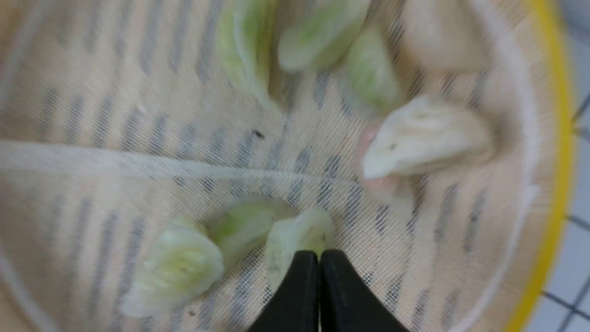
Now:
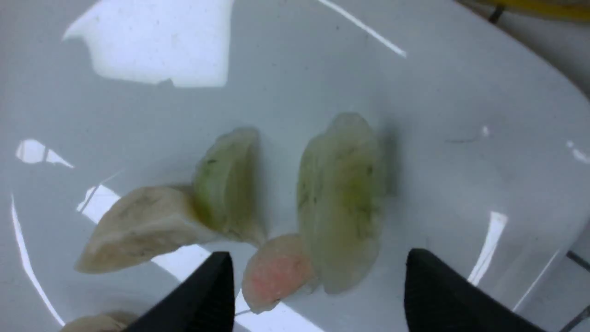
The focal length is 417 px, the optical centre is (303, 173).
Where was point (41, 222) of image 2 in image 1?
out of view
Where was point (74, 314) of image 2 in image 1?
out of view
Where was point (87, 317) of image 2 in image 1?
out of view
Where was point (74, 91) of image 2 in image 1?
out of view
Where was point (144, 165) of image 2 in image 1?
out of view
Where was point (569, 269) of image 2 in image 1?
out of view
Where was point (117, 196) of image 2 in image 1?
out of view
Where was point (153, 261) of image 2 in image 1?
out of view
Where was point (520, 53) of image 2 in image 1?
out of view
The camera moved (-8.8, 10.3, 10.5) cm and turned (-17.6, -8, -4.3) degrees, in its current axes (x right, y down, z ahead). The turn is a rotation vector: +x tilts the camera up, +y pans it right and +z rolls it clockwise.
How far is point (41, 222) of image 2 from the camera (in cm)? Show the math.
In image 1: out of view, so can't triangulate
Depth ≈ 19.9 cm
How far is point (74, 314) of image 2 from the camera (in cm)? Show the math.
In image 1: out of view, so can't triangulate
Depth ≈ 20.8 cm
